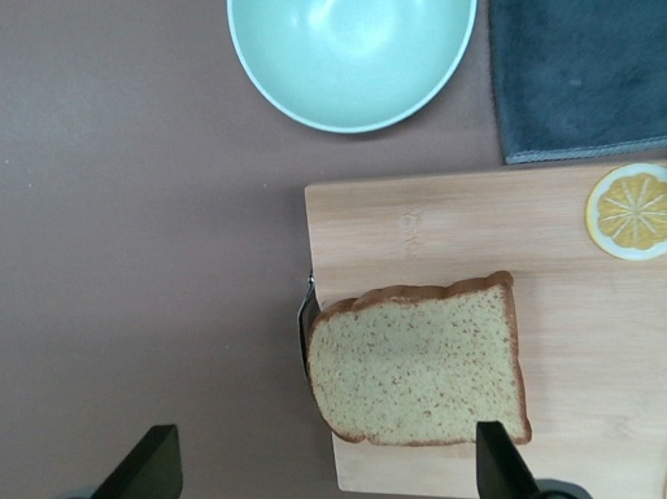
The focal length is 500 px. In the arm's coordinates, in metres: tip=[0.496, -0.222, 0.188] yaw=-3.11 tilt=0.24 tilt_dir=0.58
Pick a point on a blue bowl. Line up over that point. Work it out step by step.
Blue bowl: pixel (352, 23)
Spot straight below the gripper: (398, 272)
Error right in the picture ≈ -0.027 m
Error up in the picture ≈ 0.156 m
Picture right, in the arm's axes = (cos(yaw), sin(yaw)) = (cos(-3.11), sin(-3.11)) = (-1.000, -0.032)
Picture up, in the arm's axes = (-sin(yaw), cos(yaw)) = (0.032, -1.000)
Move = error right · picture right + error up · picture up = -0.027 · (-1.000, -0.032) + 0.156 · (0.032, -1.000) = (0.032, -0.155) m
Target = tip + move = (0.496, -0.222) + (0.032, -0.155) = (0.528, -0.377) m
Length of the move = √(0.032² + (-0.155)²) = 0.158 m
Lined up before the move (within 0.02 m)? 0.158 ≥ 0.02, so no
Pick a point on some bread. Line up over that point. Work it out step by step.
Bread: pixel (413, 362)
Spot straight below the gripper: (398, 272)
Error right in the picture ≈ 0.012 m
Error up in the picture ≈ -0.056 m
Picture right, in the arm's axes = (cos(yaw), sin(yaw)) = (cos(-3.11), sin(-3.11)) = (-1.000, -0.032)
Picture up, in the arm's axes = (-sin(yaw), cos(yaw)) = (0.032, -1.000)
Move = error right · picture right + error up · picture up = 0.012 · (-1.000, -0.032) + (-0.056) · (0.032, -1.000) = (-0.014, 0.056) m
Target = tip + move = (0.496, -0.222) + (-0.014, 0.056) = (0.482, -0.166) m
Length of the move = √((-0.014)² + 0.056²) = 0.058 m
Lined up before the move (within 0.02 m)? 0.058 ≥ 0.02, so no
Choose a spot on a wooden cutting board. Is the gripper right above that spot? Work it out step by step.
Wooden cutting board: pixel (609, 323)
Spot straight below the gripper: (398, 272)
Error right in the picture ≈ 0.135 m
Error up in the picture ≈ -0.028 m
Picture right, in the arm's axes = (cos(yaw), sin(yaw)) = (cos(-3.11), sin(-3.11)) = (-1.000, -0.032)
Picture up, in the arm's axes = (-sin(yaw), cos(yaw)) = (0.032, -1.000)
Move = error right · picture right + error up · picture up = 0.135 · (-1.000, -0.032) + (-0.028) · (0.032, -1.000) = (-0.136, 0.024) m
Target = tip + move = (0.496, -0.222) + (-0.136, 0.024) = (0.360, -0.198) m
Length of the move = √((-0.136)² + 0.024²) = 0.138 m
Lined up (within 0.02 m)? 0.138 ≥ 0.02, so no
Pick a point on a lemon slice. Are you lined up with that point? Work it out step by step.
Lemon slice: pixel (640, 206)
Spot straight below the gripper: (398, 272)
Error right in the picture ≈ 0.145 m
Error up in the picture ≈ 0.046 m
Picture right, in the arm's axes = (cos(yaw), sin(yaw)) = (cos(-3.11), sin(-3.11)) = (-1.000, -0.032)
Picture up, in the arm's axes = (-sin(yaw), cos(yaw)) = (0.032, -1.000)
Move = error right · picture right + error up · picture up = 0.145 · (-1.000, -0.032) + 0.046 · (0.032, -1.000) = (-0.144, -0.051) m
Target = tip + move = (0.496, -0.222) + (-0.144, -0.051) = (0.352, -0.273) m
Length of the move = √((-0.144)² + (-0.051)²) = 0.153 m
Lined up (within 0.02 m)? 0.153 ≥ 0.02, so no
